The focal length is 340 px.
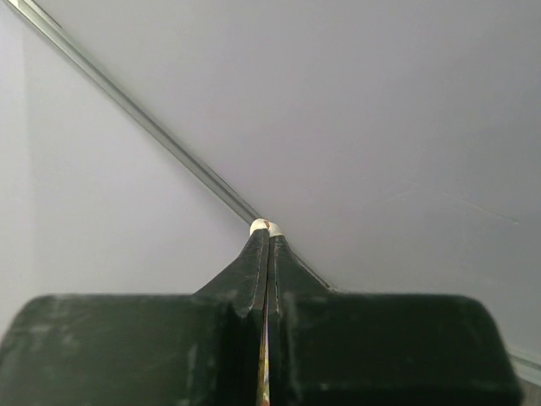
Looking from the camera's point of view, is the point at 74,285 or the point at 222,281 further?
the point at 74,285

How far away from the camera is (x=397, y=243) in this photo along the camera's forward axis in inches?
19.86

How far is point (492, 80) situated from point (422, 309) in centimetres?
26.7

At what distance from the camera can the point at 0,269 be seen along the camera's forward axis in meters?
0.610

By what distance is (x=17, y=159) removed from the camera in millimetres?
620

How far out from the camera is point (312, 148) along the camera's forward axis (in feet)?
1.468

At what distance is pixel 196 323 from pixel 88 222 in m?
0.738

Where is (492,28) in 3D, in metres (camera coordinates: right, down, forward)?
(0.140, -0.110, 0.209)

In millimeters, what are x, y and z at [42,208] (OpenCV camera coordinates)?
(-431, 10, 640)

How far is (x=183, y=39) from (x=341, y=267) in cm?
53.4

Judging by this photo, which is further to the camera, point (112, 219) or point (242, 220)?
point (242, 220)

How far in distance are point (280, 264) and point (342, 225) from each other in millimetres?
485

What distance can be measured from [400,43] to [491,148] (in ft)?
0.381

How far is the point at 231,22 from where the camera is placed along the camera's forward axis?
0.367m

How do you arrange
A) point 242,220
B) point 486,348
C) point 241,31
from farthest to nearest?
point 242,220 → point 241,31 → point 486,348

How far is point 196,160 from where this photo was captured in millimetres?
767

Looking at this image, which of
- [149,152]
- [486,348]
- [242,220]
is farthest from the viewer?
[242,220]

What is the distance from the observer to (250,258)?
0.110 m

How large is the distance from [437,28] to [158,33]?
387mm

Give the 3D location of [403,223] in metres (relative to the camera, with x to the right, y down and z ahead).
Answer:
(0.178, 0.028, 0.450)

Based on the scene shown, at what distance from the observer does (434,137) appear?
12.05 inches

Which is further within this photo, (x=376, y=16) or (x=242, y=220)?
(x=242, y=220)

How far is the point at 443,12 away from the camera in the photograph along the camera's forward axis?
0.720 ft
